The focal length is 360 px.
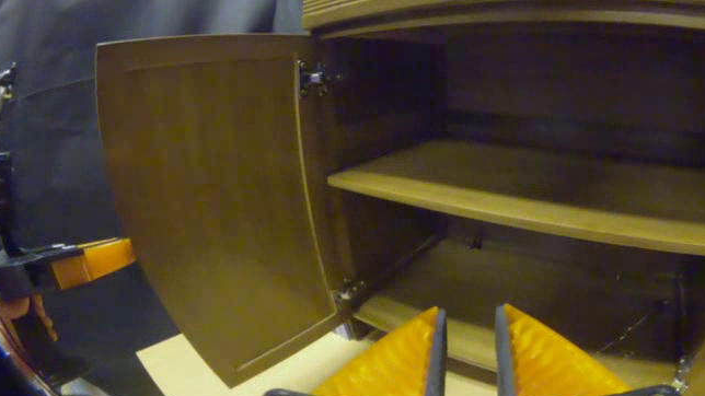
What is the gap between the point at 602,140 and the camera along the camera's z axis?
18.03 inches

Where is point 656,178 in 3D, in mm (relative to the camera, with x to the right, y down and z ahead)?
(398, -20, 338)

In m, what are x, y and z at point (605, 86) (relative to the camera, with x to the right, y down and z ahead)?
(0.393, -0.201, 0.422)

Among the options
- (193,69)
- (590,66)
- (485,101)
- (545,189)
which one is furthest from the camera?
(485,101)

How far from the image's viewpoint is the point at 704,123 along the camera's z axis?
1.048 ft

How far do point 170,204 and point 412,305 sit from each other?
0.420 m

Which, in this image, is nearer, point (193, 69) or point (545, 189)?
point (193, 69)

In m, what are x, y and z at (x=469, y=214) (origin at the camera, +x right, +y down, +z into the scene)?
(0.118, 0.021, 0.343)

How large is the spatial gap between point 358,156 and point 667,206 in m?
0.414

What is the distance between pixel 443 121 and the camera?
25.33 inches

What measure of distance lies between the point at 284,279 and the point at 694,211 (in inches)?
20.15

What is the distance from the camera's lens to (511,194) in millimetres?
364

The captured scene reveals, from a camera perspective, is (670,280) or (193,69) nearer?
(193,69)

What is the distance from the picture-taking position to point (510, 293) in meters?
0.567

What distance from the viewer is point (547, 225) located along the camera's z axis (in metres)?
0.290

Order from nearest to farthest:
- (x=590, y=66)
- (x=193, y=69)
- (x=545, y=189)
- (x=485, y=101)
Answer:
(x=193, y=69), (x=545, y=189), (x=590, y=66), (x=485, y=101)

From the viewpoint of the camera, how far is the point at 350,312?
22.30 inches

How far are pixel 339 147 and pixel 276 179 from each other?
10.8cm

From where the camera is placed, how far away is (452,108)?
2.037 ft

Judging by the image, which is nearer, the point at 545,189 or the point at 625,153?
the point at 545,189

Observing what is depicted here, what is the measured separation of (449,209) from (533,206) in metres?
0.090

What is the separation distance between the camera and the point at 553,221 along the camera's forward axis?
291 millimetres

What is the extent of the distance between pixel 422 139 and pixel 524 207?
317mm
